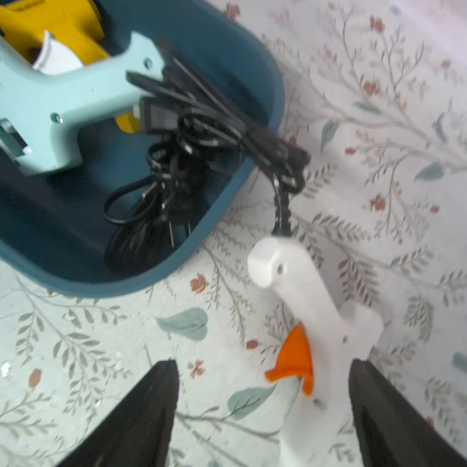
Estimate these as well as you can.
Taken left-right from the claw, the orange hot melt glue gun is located 16 cm left.
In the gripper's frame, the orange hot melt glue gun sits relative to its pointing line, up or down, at 13 cm up.
